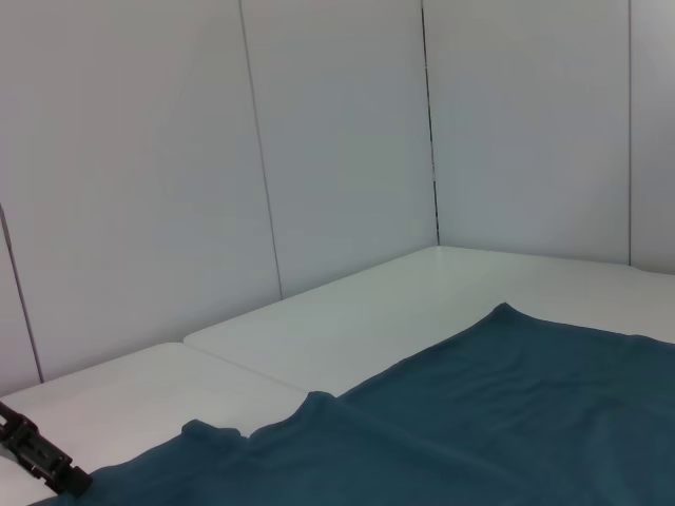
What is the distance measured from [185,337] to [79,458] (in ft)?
1.064

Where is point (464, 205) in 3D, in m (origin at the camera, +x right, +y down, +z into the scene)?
(0.237, -0.100, 1.253)

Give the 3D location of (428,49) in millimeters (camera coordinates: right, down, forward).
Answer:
(163, -395, 1226)

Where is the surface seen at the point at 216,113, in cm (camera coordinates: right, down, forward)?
(-19.1, -21.5, 96.7)

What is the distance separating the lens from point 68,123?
0.828 m

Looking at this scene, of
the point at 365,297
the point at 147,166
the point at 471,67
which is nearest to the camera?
the point at 147,166

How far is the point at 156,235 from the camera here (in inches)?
36.46

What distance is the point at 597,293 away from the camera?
35.99 inches

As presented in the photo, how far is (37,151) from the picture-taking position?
0.808m

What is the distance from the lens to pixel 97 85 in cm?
84.7

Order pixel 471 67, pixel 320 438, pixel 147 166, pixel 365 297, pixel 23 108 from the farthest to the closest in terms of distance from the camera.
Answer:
pixel 471 67, pixel 365 297, pixel 147 166, pixel 23 108, pixel 320 438

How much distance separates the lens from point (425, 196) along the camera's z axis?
129.1 cm

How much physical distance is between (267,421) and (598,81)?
726 millimetres

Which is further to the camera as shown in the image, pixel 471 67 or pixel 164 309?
pixel 471 67

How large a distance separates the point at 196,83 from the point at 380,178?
402mm

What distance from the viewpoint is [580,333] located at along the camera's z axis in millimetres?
773

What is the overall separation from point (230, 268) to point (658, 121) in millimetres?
677

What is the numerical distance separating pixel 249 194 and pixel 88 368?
351mm

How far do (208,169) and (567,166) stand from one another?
585 mm

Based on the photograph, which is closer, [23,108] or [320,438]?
[320,438]

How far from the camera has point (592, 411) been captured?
1.943ft

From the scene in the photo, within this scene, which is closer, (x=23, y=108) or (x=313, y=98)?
(x=23, y=108)

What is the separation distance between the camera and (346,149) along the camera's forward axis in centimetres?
114.2
